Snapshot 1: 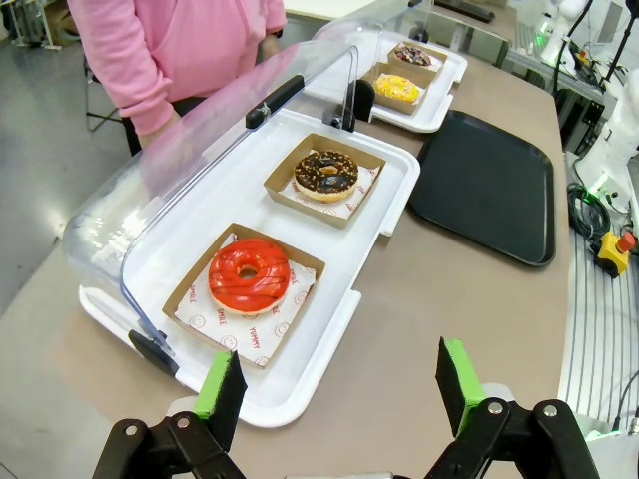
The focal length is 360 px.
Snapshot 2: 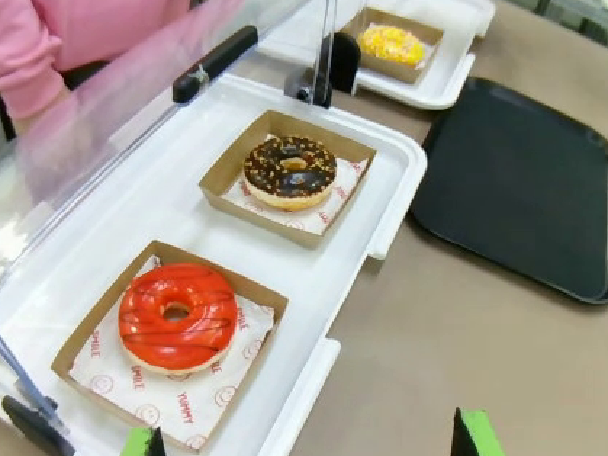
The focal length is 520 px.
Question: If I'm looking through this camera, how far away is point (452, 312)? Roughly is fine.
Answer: 46 cm

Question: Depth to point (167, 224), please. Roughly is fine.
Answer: 49 cm

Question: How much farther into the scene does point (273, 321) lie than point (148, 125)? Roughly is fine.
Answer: 12 cm

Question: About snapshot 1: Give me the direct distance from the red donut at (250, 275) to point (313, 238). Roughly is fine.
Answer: 11 cm

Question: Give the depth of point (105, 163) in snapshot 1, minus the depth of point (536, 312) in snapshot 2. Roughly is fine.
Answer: 116 cm

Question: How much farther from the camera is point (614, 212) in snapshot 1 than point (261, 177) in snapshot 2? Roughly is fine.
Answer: 26 cm

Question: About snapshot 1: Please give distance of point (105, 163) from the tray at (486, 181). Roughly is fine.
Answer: 184 cm

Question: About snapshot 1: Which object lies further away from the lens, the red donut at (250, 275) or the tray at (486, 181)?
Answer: The tray

